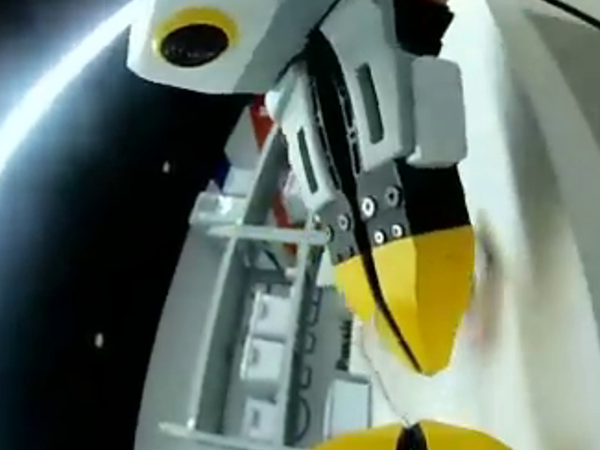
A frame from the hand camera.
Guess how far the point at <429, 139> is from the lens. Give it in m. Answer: Roughly 0.10 m.
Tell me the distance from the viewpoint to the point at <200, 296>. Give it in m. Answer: Roughly 3.33 m.
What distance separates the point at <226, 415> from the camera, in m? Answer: Roughly 2.57 m.
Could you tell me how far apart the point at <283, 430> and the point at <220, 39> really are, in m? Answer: Roughly 2.39 m.
